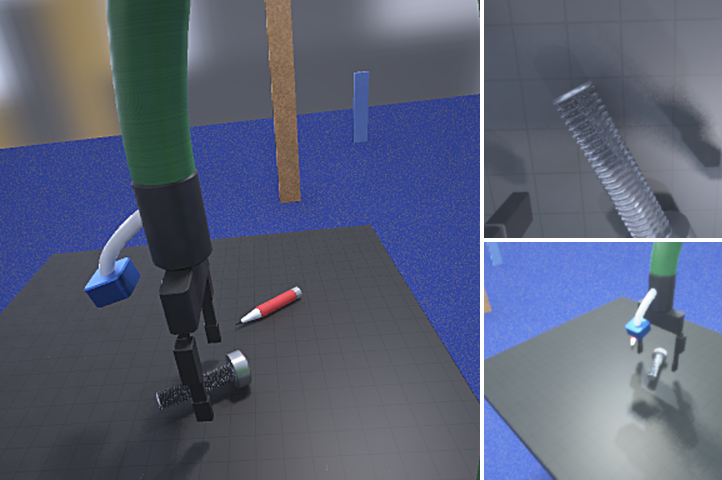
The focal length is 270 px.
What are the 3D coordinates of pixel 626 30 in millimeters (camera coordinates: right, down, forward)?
(11, -41, 131)

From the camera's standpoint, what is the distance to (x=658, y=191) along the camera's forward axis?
0.149 metres

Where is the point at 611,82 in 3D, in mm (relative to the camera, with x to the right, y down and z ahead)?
(5, -18, 137)

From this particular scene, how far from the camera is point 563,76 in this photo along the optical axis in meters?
0.139

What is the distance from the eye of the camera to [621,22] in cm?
13.0

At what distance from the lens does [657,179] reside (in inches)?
5.81

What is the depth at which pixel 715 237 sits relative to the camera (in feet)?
0.501

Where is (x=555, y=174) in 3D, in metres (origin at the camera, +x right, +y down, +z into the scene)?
(-0.026, 0.031, 0.153)

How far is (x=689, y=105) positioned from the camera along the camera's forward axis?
136 mm

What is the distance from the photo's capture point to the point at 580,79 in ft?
0.455

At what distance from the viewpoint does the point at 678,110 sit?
0.137 m

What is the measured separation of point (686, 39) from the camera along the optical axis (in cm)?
12.9
